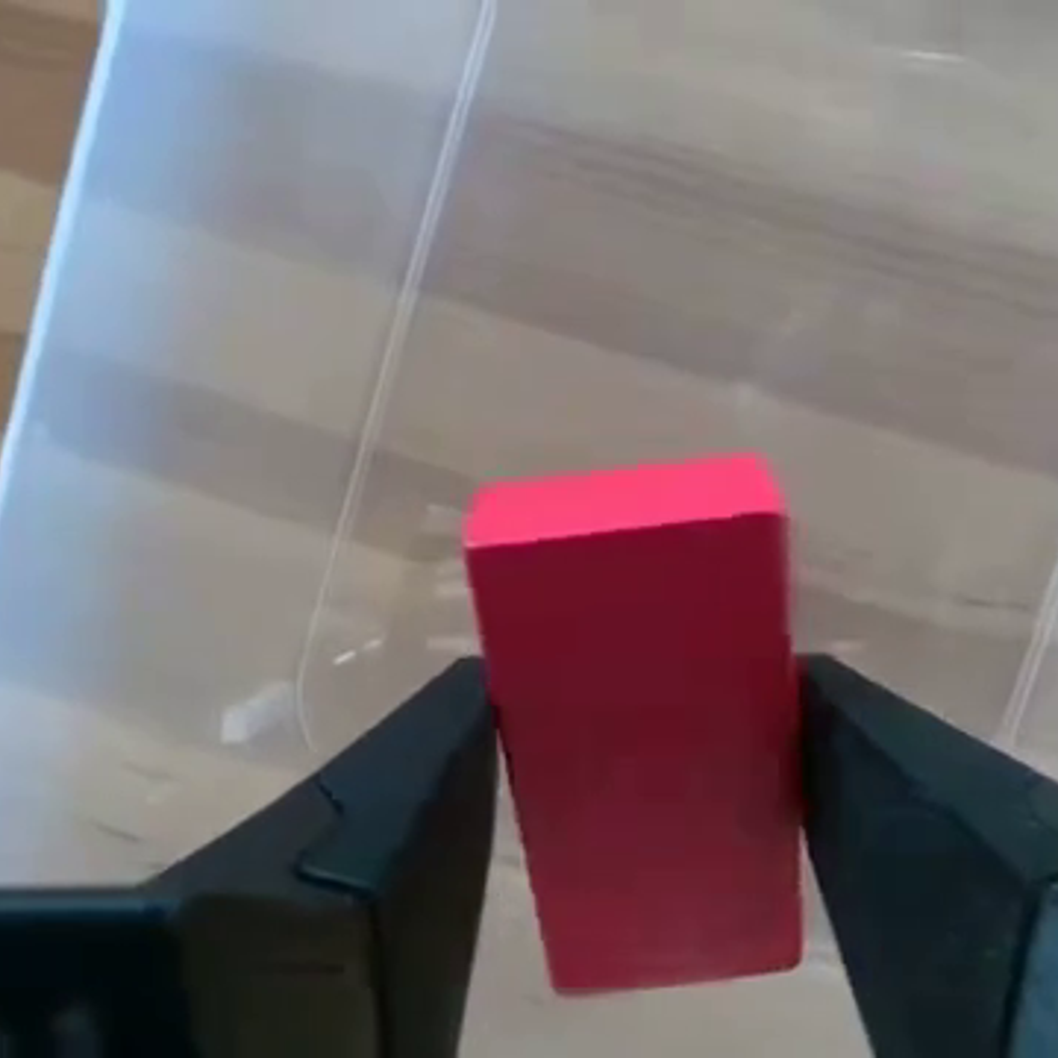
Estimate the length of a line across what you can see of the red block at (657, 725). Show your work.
Physical span ≈ 2.9 cm
Opposite edges: (503, 745), (797, 708)
Span in pixels = √((797 − 503)² + (745 − 708)²) = 296 px
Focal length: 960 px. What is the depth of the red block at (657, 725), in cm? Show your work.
Depth = focal length × physical span / span in pixels = 960 × 2.9 / 296 = 9.4 cm
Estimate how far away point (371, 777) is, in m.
0.074
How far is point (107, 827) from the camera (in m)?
0.176
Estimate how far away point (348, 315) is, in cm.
16.5
